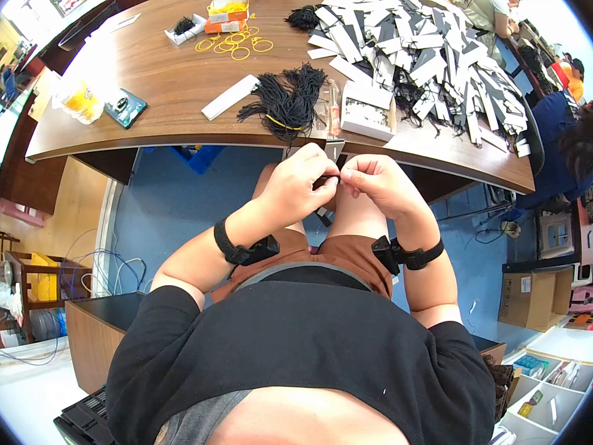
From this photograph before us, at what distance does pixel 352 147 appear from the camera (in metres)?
0.389

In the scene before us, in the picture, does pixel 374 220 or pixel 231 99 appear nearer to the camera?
pixel 231 99

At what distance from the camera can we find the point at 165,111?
0.379m

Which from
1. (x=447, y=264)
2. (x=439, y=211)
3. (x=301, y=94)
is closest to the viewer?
(x=447, y=264)

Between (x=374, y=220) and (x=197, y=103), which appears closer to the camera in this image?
(x=197, y=103)

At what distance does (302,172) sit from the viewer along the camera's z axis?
0.259 m

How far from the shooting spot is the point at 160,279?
0.998ft

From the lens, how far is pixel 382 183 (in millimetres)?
276

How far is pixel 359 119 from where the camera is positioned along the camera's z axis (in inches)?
15.02

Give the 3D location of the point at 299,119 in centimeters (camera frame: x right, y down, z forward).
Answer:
(0.6, -17.5, 36.5)

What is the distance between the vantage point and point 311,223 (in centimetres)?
111.4

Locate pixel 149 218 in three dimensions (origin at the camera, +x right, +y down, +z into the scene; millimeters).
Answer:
(-808, -16, 1076)

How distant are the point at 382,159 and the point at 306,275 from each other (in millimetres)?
261

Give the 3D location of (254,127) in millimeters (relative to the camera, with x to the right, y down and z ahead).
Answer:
(-74, -168, 377)

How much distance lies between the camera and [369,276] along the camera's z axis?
1.579ft

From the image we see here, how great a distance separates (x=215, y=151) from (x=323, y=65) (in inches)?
32.25

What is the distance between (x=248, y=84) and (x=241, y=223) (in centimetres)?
28.8

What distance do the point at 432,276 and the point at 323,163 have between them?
0.792 ft

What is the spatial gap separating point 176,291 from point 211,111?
12.62 inches

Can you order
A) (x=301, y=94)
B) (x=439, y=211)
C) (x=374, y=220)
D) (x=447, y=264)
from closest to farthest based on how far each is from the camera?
(x=447, y=264) → (x=301, y=94) → (x=374, y=220) → (x=439, y=211)

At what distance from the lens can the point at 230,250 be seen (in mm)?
306

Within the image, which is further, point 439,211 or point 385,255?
point 439,211

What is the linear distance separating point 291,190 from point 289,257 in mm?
287
